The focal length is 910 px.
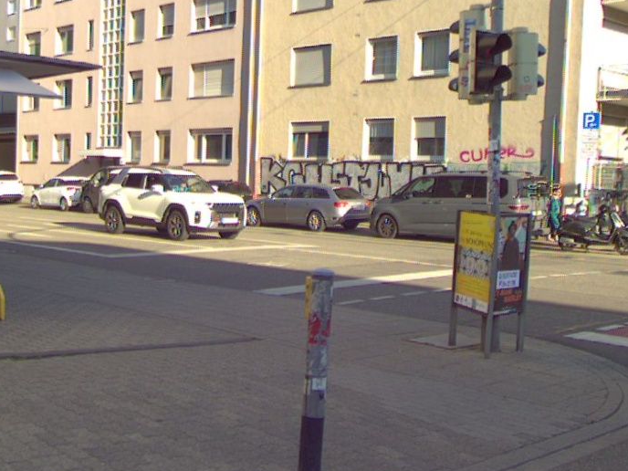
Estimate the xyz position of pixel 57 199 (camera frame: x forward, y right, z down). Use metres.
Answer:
(39.02, -11.38, -1.51)

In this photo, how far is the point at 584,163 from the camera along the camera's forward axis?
27334 mm

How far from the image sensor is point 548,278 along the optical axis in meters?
14.6

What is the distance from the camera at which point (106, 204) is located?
23.6 m

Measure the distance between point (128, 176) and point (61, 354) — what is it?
17.2 meters

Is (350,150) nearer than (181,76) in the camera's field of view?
Yes

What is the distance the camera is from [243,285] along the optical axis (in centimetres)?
1273

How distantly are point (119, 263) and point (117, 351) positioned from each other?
8417 mm

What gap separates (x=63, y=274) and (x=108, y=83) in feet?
107

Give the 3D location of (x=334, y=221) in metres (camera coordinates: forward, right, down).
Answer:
(30.94, 0.60, -0.46)

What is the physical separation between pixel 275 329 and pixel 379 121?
24166 millimetres

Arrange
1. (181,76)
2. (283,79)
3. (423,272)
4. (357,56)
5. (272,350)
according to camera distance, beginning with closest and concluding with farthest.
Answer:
(272,350) → (423,272) → (357,56) → (283,79) → (181,76)

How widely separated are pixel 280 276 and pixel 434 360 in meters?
6.39

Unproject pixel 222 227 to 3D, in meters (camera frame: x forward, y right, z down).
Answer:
(22.66, -2.34, -0.19)

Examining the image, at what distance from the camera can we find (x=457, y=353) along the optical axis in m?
8.12

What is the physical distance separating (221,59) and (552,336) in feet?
99.1

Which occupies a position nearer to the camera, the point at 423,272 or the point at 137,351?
the point at 137,351

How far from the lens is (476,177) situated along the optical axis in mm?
24854

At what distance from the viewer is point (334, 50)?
1316 inches

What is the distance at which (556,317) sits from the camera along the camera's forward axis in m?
10.7

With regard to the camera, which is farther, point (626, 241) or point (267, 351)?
point (626, 241)

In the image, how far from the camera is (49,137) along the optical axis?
47.3 meters

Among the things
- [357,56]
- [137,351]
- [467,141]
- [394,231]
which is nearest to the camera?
[137,351]
